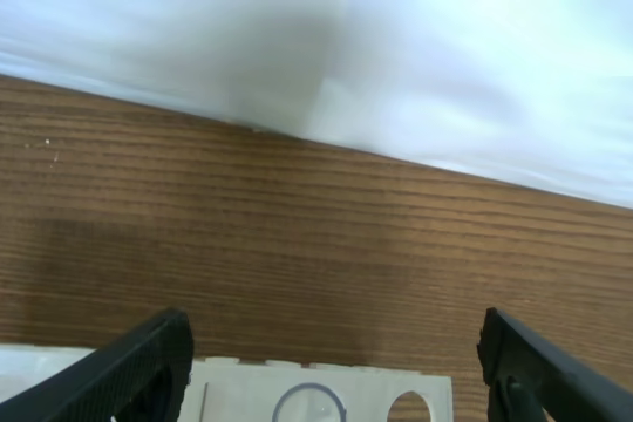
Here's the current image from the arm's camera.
how much do we translate the arm in the plane at right angles to the fingers to target the test tube at (308, 405)
Round it.
left by 1 cm, then down by 4 cm
